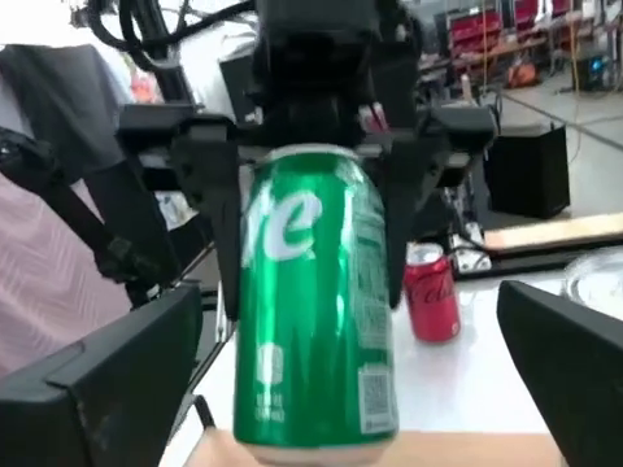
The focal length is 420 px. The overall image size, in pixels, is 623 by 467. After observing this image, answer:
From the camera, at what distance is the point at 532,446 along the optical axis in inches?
9.12

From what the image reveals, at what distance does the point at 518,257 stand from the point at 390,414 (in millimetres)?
637

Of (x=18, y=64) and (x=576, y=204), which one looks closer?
(x=18, y=64)

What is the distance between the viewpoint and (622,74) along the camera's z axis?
4.658m

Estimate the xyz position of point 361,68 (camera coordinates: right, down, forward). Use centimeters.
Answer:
(2.4, -7.8, 19.7)

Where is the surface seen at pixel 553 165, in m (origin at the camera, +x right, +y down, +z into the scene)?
(1.505, -0.423, 2.582)

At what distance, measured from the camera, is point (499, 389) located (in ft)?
1.517

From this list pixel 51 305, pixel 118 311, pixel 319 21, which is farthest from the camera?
pixel 118 311

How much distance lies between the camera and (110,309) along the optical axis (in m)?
2.491

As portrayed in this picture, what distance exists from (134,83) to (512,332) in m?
3.416

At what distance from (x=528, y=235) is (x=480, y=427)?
0.464 m

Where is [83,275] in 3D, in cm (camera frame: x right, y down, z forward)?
(-126.4, 23.4, 233.9)

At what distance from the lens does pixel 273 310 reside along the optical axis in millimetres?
159

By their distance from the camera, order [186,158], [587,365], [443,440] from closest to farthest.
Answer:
[587,365], [186,158], [443,440]

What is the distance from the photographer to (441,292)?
0.532 metres

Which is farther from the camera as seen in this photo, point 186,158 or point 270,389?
point 186,158

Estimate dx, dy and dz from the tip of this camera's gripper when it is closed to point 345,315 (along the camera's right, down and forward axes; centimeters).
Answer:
(0.1, 1.2, 4.6)

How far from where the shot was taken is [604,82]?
4737 mm

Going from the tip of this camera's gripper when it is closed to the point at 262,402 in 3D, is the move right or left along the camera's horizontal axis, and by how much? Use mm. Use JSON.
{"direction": "left", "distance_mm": 29}

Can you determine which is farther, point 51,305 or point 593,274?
point 51,305

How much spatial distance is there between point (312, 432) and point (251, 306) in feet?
0.169

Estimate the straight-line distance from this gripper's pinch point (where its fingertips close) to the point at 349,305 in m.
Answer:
0.048

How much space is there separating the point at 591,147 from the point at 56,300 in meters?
4.181

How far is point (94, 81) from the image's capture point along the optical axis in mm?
2692

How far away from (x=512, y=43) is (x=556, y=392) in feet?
18.720

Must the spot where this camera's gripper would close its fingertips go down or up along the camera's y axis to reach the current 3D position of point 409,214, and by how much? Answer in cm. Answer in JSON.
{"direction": "up", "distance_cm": 2.7}

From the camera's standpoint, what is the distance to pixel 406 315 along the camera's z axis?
641 millimetres
